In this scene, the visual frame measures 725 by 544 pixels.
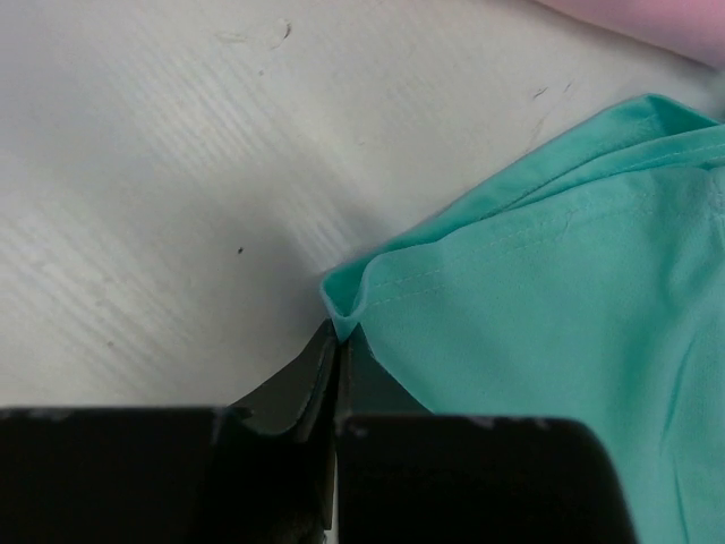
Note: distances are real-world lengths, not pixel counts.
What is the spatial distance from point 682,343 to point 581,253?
64 millimetres

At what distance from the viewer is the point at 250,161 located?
0.456ft

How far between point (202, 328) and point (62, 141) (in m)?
0.07

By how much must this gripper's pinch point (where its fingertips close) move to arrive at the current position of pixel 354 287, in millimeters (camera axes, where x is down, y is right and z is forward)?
(-14, 3, 3)

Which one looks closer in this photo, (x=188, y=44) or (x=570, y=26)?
(x=188, y=44)

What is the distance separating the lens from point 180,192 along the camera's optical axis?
13.6 cm

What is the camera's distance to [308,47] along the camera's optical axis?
0.14 meters

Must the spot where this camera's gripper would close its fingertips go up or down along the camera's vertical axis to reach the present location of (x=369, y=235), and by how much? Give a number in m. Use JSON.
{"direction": "up", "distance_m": 0.031}

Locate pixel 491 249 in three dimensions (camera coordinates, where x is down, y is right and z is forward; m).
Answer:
(-0.010, 0.047, 0.161)

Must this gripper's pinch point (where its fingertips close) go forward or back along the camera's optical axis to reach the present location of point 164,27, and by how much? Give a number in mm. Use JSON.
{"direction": "back", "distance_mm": 22}

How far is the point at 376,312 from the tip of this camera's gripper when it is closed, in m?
0.01

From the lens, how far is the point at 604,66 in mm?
162

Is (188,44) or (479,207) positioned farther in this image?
(479,207)

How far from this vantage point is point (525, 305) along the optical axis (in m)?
0.17

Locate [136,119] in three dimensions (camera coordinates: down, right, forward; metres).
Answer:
(-0.046, -0.066, 0.129)

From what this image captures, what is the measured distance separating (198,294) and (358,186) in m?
0.06

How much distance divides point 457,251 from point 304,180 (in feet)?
0.19

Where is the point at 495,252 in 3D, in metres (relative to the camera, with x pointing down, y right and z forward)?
(-0.009, 0.049, 0.162)

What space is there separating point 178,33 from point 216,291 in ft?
0.25

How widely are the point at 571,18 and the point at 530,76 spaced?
25mm

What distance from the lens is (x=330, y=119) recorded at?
14.3 cm

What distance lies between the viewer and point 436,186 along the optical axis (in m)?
0.15

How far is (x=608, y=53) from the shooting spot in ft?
0.53

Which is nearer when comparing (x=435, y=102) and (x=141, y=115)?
(x=141, y=115)

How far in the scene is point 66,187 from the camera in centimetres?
12.8
